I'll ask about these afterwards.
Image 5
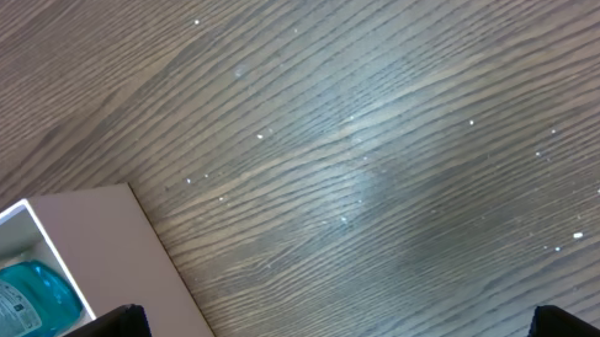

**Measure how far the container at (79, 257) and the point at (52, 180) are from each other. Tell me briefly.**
Straight line: 14.2 cm.

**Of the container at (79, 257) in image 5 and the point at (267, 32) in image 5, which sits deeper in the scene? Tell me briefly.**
The point at (267, 32) in image 5 is deeper.

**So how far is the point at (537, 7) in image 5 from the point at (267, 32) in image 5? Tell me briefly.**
The distance is about 20.6 cm.

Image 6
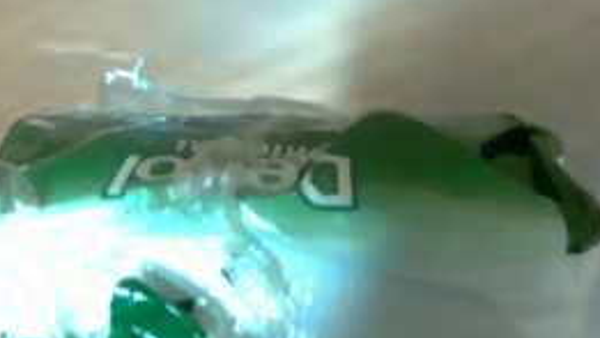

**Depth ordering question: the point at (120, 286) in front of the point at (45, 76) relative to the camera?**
yes

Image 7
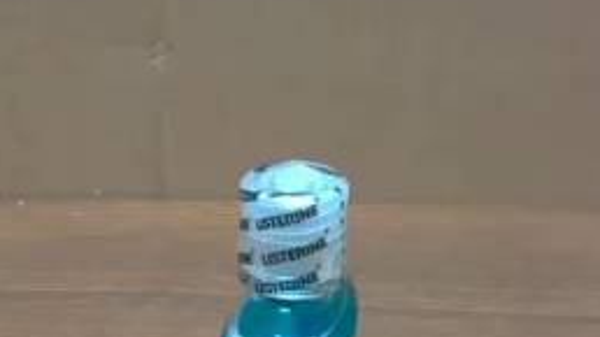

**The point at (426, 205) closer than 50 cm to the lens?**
no

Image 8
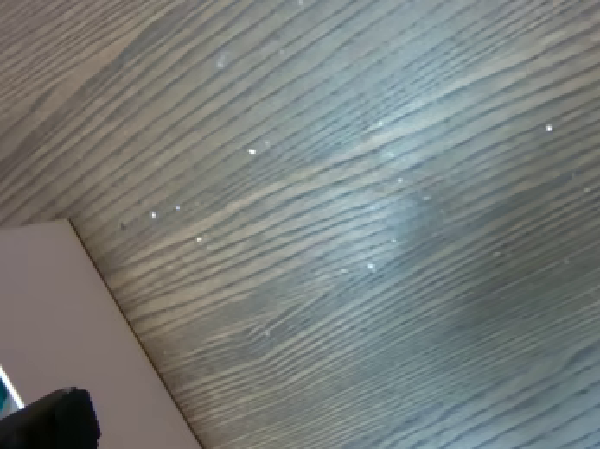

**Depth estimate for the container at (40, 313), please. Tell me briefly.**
Approximately 31.8 cm.

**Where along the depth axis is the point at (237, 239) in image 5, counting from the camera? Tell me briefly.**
Close to 35.1 cm.

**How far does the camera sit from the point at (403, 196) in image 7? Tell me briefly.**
Around 63.2 cm.

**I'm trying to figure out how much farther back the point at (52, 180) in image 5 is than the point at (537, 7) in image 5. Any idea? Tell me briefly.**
11.3 cm more distance.

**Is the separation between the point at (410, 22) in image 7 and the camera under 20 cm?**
no

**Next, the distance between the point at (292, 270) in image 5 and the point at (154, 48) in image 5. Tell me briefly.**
Close to 22.5 cm.

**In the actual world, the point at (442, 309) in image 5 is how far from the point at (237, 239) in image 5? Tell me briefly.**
Around 18.2 cm, point to point.

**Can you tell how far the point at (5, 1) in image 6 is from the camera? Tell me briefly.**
Depth: 23.8 cm.

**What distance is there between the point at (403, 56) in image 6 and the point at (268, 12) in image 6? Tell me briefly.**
Roughly 4.2 cm.

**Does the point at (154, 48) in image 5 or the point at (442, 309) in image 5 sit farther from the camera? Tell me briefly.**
It would be the point at (154, 48) in image 5.

